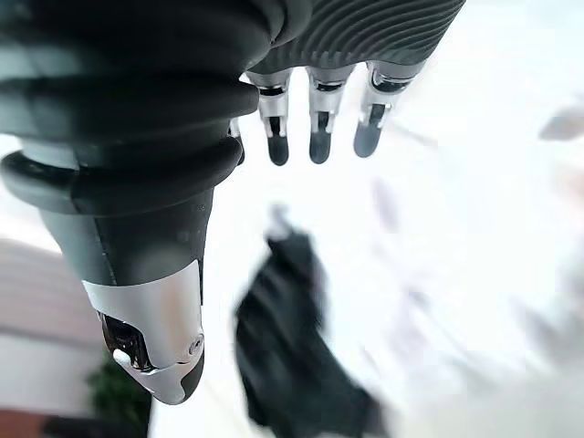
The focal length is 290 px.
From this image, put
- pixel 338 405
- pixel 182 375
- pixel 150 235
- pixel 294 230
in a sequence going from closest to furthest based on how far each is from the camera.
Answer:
pixel 150 235
pixel 182 375
pixel 338 405
pixel 294 230

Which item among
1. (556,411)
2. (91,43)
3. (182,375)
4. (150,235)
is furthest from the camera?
(556,411)

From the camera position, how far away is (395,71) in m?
0.10

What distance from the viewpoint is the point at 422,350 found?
0.27 meters

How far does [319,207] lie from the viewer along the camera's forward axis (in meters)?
0.40

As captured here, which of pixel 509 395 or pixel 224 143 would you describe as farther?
pixel 509 395

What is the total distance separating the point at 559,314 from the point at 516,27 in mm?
266

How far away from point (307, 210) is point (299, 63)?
0.33 metres

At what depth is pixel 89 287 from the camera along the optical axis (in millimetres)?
68

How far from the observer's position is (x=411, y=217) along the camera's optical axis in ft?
0.97

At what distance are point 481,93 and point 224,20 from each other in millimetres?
326

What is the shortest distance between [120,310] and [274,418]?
34.6 cm

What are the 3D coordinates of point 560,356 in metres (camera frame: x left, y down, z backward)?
(-0.220, 0.097, -0.221)

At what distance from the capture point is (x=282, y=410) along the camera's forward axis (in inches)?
13.40

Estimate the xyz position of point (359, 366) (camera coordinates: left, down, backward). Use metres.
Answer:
(-0.086, 0.142, -0.305)

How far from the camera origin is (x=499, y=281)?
0.785 ft

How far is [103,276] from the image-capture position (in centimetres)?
6.5

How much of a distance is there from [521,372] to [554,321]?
0.165ft

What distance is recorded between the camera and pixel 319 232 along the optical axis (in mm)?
386

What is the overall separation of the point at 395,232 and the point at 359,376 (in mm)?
157

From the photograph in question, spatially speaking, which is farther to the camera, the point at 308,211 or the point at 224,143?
the point at 308,211

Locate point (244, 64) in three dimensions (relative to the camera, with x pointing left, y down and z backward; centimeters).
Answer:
(0.7, -3.4, -5.9)

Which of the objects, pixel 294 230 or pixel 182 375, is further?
pixel 294 230
